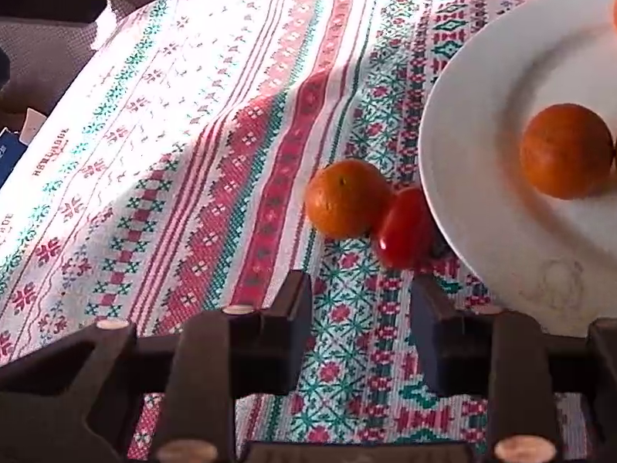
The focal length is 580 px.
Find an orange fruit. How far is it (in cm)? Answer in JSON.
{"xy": [566, 141], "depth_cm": 17.4}
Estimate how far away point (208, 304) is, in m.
0.208
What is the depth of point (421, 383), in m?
0.160
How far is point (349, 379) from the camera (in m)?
0.168
